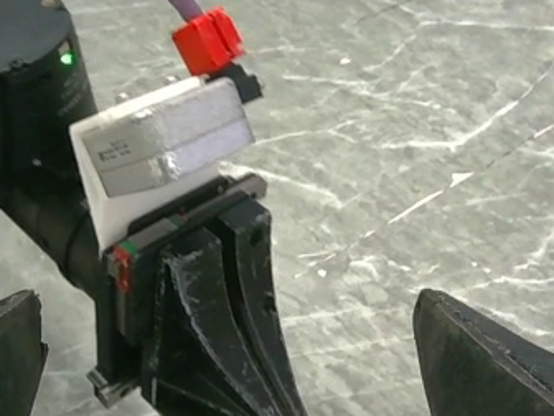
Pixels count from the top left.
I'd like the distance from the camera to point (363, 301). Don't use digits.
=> Four hundred eighty-nine millimetres
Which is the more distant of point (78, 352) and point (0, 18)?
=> Point (78, 352)
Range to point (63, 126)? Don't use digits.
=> Two hundred sixty-three millimetres
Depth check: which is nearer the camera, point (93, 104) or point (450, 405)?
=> Point (450, 405)
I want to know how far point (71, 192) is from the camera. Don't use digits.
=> Two hundred eighty-four millimetres
